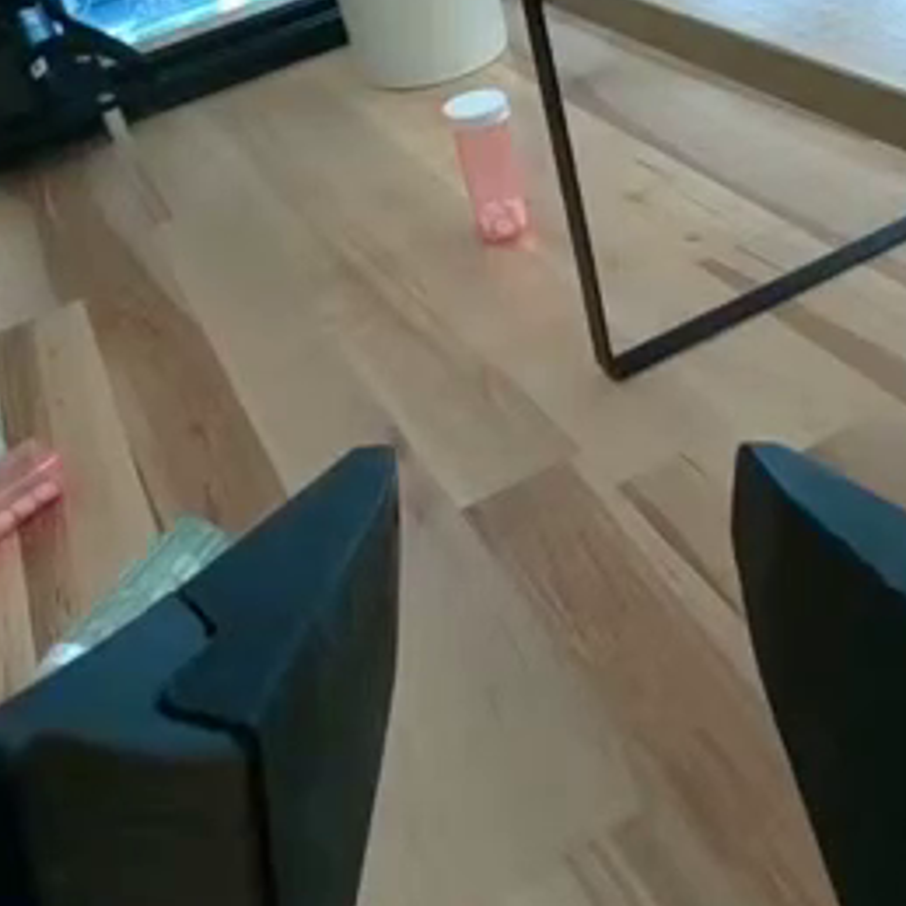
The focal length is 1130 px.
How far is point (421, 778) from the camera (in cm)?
27.3
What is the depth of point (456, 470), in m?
0.368
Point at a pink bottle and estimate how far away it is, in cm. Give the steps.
Position in the image: (473, 106)
Endpoints: (472, 91), (513, 239)
Apparent size = sqrt((513 - 472)**2 + (239 - 91)**2) = 154 px
Actual size ~ 6.6 cm
Distance from the camera = focal length * actual size / apparent size = 1130 * 6.6 / 154 = 48.4 cm
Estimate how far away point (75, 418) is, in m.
0.444
